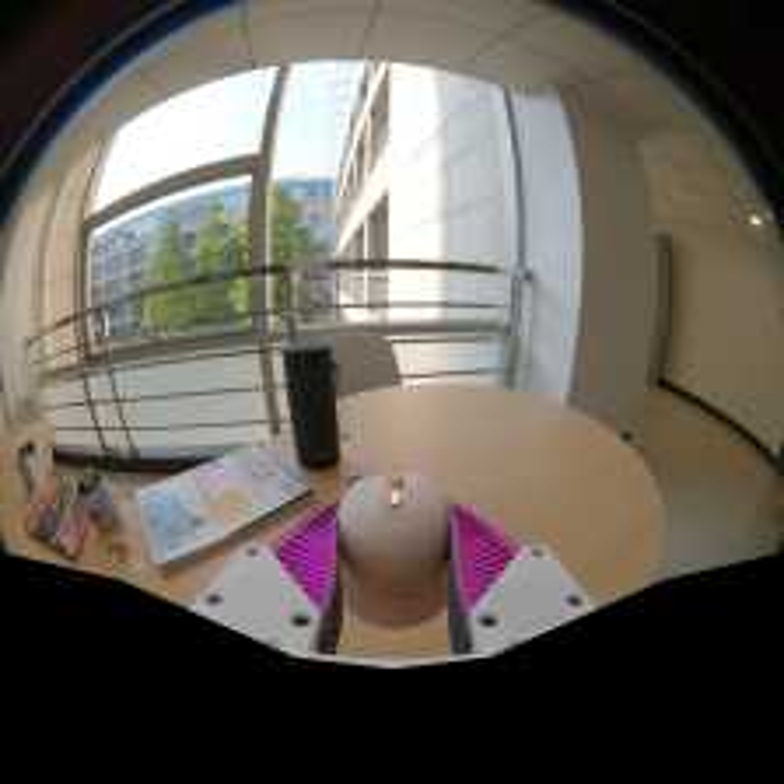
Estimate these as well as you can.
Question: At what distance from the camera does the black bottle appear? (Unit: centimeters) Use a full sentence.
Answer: Looking through the camera, the black bottle is about 45.7 centimetres away.

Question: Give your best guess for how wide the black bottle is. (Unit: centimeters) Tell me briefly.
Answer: For the black bottle, the width is 6.9 centimetres.

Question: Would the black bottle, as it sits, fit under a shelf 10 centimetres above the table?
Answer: no

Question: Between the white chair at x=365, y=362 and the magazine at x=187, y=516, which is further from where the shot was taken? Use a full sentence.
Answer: From the camera's viewpoint, the farther of the magazine at x=187, y=516 and the white chair at x=365, y=362 is the white chair.

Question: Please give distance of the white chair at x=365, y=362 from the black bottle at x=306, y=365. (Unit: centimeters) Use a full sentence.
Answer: Between the white chair at x=365, y=362 and the black bottle at x=306, y=365, the distance is 79.4 centimetres.

